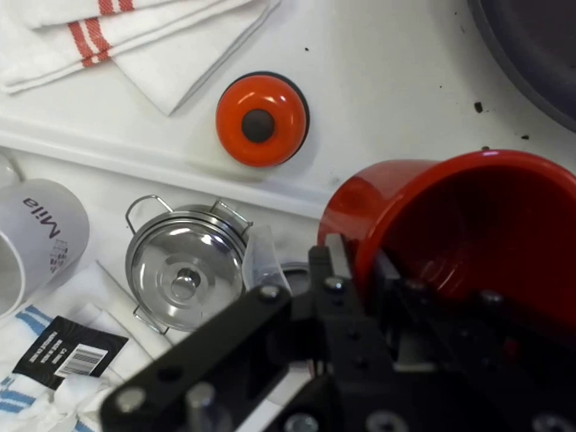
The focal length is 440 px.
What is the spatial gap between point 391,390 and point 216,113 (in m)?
0.266

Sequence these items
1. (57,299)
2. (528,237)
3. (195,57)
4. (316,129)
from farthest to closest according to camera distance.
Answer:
(57,299) → (316,129) → (195,57) → (528,237)

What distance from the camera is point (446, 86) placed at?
326 millimetres

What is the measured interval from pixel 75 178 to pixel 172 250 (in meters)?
0.110

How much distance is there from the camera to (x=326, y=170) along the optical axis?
350 millimetres

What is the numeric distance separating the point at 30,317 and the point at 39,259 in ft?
0.367

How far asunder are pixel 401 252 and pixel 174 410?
0.547 feet

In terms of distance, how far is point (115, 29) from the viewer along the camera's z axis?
1.016 feet

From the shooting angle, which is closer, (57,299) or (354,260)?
(354,260)

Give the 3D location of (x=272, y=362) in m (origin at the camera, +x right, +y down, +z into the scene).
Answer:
(-0.004, 0.040, 0.121)

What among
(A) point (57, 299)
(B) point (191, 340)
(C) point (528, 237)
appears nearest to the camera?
(B) point (191, 340)

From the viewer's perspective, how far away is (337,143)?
1.126ft

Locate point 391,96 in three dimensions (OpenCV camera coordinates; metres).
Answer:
(0.076, -0.089, 0.330)

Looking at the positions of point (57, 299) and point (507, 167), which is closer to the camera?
point (507, 167)

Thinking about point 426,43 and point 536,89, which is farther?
point 426,43

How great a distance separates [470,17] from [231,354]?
30.5cm

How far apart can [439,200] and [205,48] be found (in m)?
0.199

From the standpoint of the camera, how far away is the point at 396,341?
0.439 ft

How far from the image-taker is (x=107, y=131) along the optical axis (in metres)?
0.348

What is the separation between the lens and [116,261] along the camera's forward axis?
382 mm

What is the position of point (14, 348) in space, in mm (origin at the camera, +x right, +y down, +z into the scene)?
(-244, 119, 381)

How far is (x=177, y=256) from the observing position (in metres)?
0.335

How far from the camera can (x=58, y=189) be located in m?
0.355
